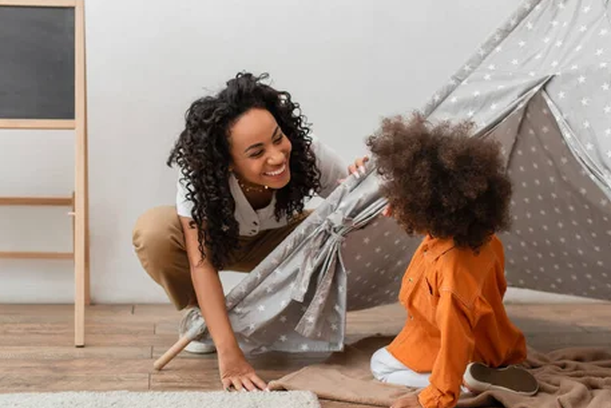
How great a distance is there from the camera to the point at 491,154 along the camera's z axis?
87.9 inches

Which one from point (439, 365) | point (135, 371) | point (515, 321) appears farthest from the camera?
point (515, 321)

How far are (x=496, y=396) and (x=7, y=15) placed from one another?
183 centimetres

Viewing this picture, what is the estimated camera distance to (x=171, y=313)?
11.1 ft

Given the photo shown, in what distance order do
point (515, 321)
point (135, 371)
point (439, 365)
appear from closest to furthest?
point (439, 365) < point (135, 371) < point (515, 321)

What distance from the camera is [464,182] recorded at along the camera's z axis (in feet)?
7.16

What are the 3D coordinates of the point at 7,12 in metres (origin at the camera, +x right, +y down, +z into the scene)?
(-0.91, -0.58, 2.93)

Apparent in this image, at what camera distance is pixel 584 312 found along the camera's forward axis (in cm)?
349

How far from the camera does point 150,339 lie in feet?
9.87

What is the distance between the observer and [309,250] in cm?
254

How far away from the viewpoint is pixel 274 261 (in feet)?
8.49

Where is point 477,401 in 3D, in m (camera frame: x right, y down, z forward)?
(0.41, 0.47, 2.28)

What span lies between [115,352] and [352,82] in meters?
1.37

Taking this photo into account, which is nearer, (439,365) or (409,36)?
(439,365)

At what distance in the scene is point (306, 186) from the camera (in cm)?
273

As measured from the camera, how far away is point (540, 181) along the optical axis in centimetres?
288

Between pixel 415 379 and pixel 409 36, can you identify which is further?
pixel 409 36

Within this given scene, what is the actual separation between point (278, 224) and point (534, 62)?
88 centimetres

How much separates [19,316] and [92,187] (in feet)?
1.77

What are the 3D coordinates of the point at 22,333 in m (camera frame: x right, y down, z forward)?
(-0.90, 0.41, 3.03)

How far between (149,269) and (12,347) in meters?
0.48

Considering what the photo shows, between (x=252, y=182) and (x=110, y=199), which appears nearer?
(x=252, y=182)

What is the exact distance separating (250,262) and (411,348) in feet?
2.29
